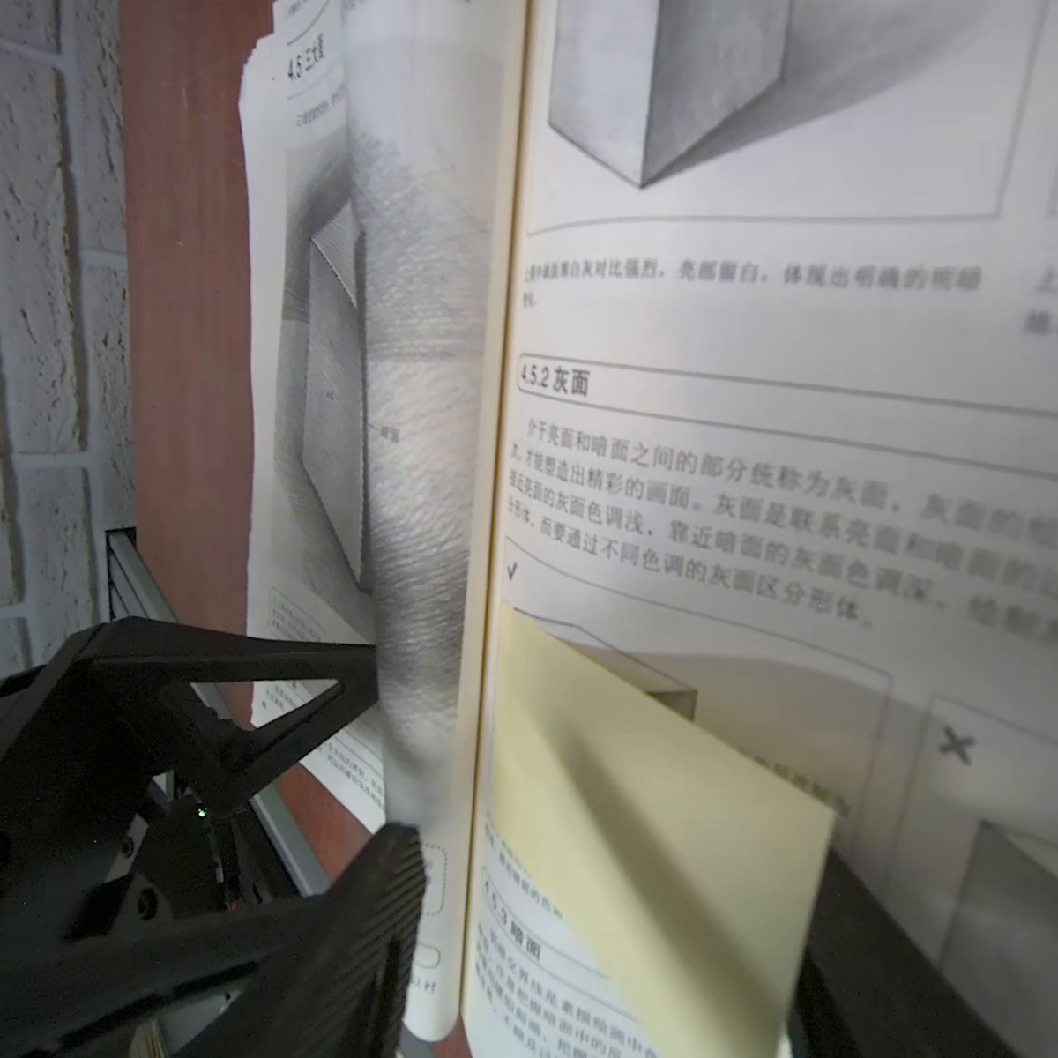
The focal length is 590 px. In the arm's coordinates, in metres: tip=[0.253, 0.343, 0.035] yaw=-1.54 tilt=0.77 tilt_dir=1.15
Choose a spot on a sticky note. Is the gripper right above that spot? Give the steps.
Sticky note: pixel (592, 784)
Spot straight below the gripper: (637, 829)
Gap right in the image ≈ -0.012 m
Gap up in the image ≈ 0.001 m
Image right, in the arm's axes = (cos(yaw), sin(yaw)) = (cos(-1.54), sin(-1.54)) = (0.031, -1.000)
Image up, in the arm's axes = (-sin(yaw), cos(yaw)) = (1.000, 0.031)
Move = gap right × image right + gap up × image up = -0.012 × (0.031, -1.000) + 0.001 × (1.000, 0.031) = (0.001, 0.012) m
Goal = tip + move = (0.253, 0.343) + (0.001, 0.012) = (0.254, 0.355) m
Length of the move = √(0.001² + 0.012²) = 0.012 m
Lined up (within 0.02 m)? 0.012 < 0.02, so yes
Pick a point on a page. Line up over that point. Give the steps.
Page: pixel (987, 428)
Spot straight below the gripper: (637, 829)
Gap right in the image ≈ 0.043 m
Gap up in the image ≈ 0.064 m
Image right, in the arm's axes = (cos(yaw), sin(yaw)) = (cos(-1.54), sin(-1.54)) = (0.031, -1.000)
Image up, in the arm's axes = (-sin(yaw), cos(yaw)) = (1.000, 0.031)
Move = gap right × image right + gap up × image up = 0.043 × (0.031, -1.000) + 0.064 × (1.000, 0.031) = (0.065, -0.041) m
Goal = tip + move = (0.253, 0.343) + (0.065, -0.041) = (0.318, 0.302) m
Length of the move = √(0.065² + (-0.041)²) = 0.077 m
Lined up to begin with (within 0.02 m)? 0.077 ≥ 0.02, so no
